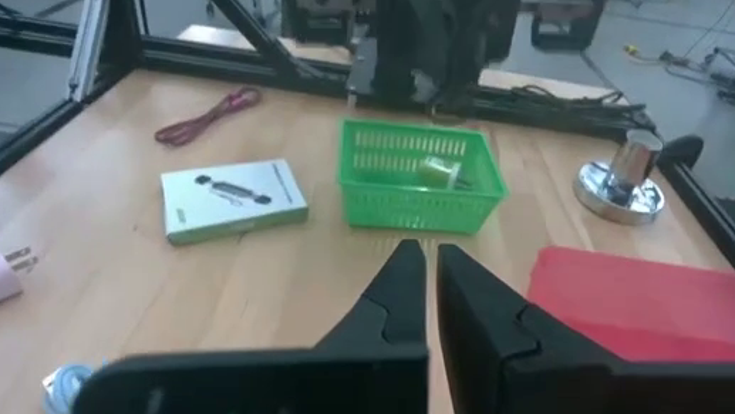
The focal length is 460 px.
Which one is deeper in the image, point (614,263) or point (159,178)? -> Of point (159,178) and point (614,263), the more remote from the camera is point (159,178).
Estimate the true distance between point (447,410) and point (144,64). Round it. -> The estimated distance from point (144,64) to point (447,410) is 58 cm.
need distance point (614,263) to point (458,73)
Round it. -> From point (614,263) to point (458,73) it is 22 cm.
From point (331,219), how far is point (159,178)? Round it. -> From point (331,219) to point (159,178) it is 17 cm.
